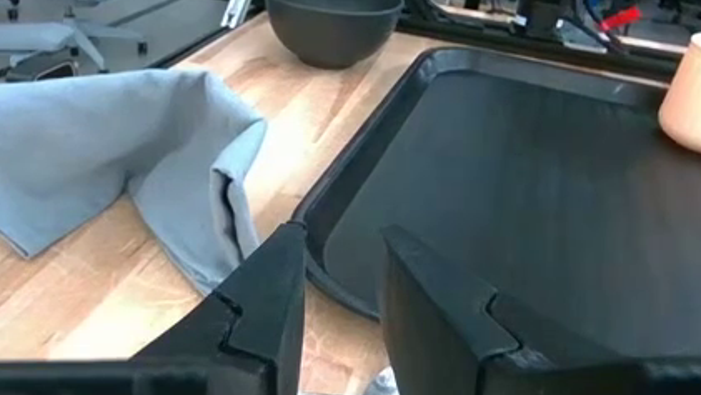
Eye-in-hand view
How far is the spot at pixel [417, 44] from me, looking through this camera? Approximately 0.682 m.
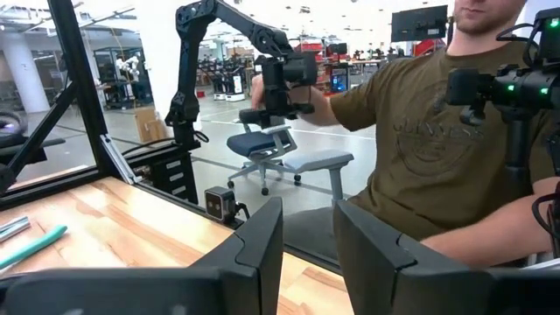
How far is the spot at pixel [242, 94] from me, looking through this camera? Approximately 4.698 m.
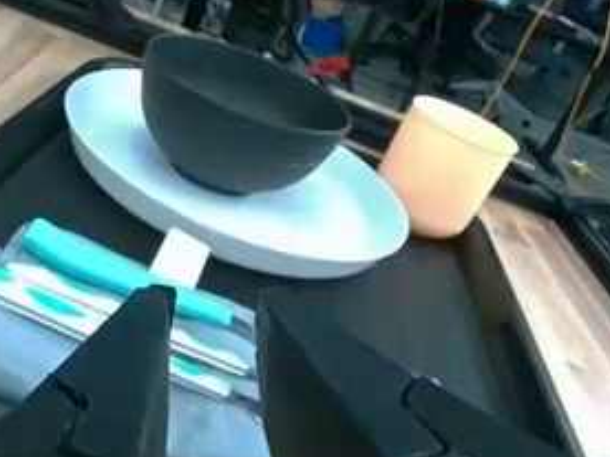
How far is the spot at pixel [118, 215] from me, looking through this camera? Approximately 0.422 m.
